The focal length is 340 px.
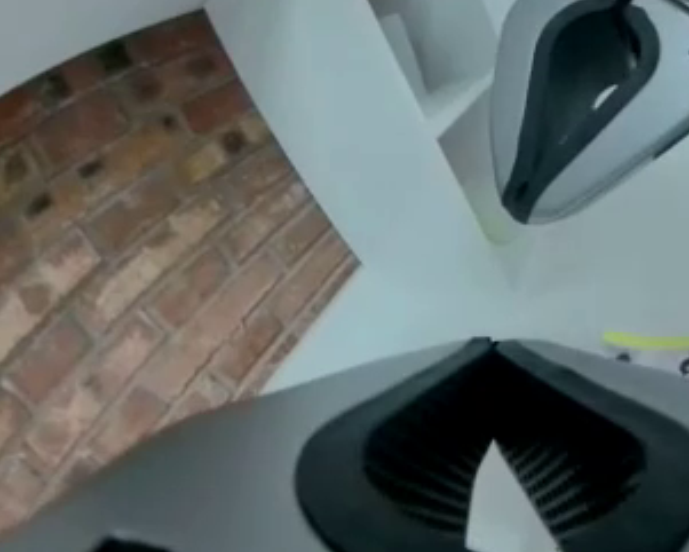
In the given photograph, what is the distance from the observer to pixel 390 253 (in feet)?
1.59

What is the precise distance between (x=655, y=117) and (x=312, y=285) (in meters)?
0.57

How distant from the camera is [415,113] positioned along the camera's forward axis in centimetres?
29.3

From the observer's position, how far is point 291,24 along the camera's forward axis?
0.998 feet

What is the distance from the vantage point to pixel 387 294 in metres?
0.51

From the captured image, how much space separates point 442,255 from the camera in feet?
1.37

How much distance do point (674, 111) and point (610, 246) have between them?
370 mm

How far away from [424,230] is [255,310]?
289 millimetres

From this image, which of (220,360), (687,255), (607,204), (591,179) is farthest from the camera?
(220,360)

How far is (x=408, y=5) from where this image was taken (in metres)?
0.43

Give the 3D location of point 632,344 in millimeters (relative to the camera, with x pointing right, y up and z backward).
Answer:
(261, -86, -259)

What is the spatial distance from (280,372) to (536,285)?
0.35m

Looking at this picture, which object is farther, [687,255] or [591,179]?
[687,255]

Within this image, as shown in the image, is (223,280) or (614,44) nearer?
(614,44)

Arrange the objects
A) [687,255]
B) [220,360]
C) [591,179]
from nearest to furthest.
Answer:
1. [591,179]
2. [687,255]
3. [220,360]

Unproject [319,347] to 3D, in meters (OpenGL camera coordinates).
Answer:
(-0.035, -0.094, -0.495)

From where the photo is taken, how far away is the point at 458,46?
434 millimetres

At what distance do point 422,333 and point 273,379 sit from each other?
203 mm

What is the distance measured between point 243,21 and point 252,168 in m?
0.23

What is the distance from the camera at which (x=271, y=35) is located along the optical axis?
33.3 centimetres

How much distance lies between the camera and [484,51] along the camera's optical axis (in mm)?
414

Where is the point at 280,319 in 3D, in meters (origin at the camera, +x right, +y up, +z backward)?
(-0.099, -0.067, -0.580)

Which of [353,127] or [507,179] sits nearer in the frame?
[507,179]
